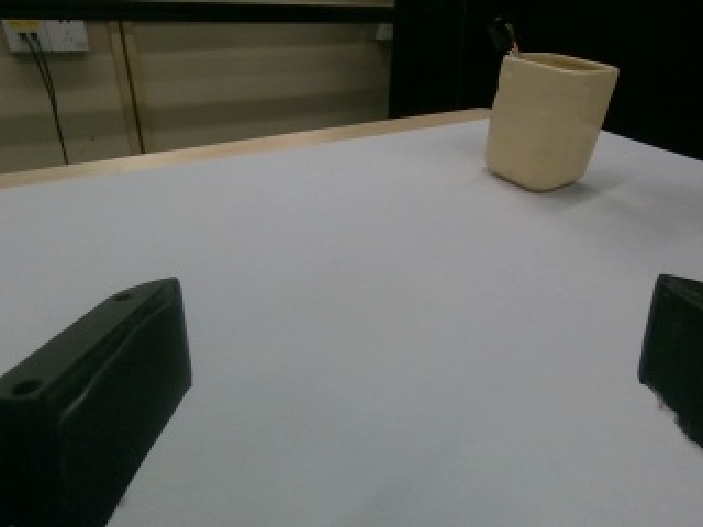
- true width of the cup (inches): 3.8
